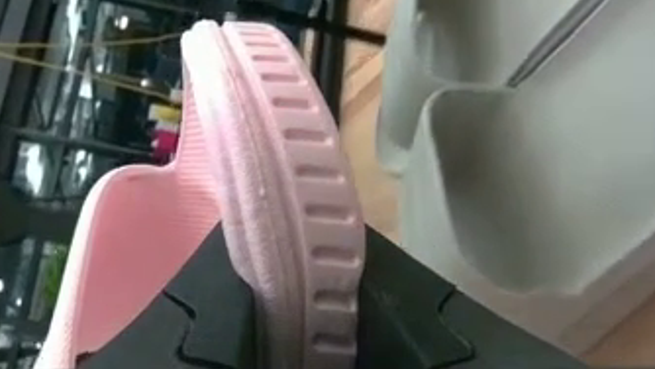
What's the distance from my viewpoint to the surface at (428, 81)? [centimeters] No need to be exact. about 29 cm
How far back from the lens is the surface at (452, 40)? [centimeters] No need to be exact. about 32 cm
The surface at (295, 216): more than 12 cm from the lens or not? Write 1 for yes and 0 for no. 0
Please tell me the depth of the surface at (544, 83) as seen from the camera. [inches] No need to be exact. about 10 in
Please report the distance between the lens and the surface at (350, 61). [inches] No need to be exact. about 29 in
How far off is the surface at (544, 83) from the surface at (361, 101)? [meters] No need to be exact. about 0.43 m
